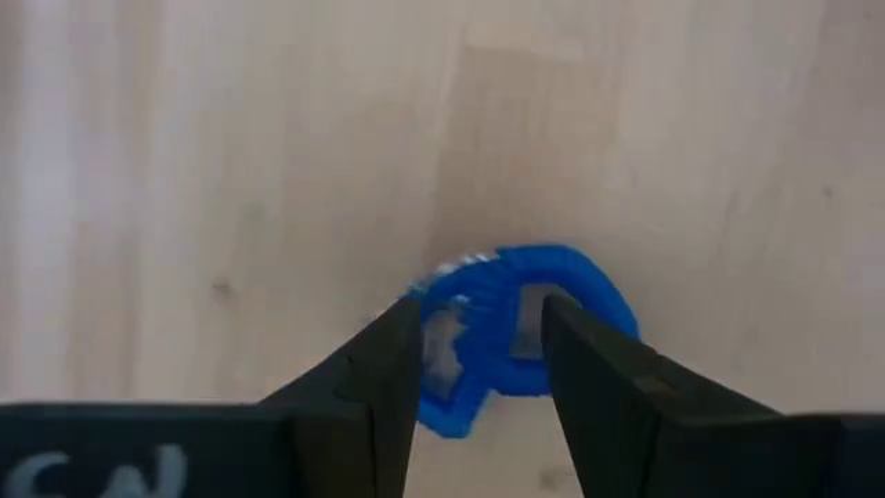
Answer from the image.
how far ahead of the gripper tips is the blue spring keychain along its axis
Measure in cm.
1.9
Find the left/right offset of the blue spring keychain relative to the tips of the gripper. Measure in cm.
0.9 right
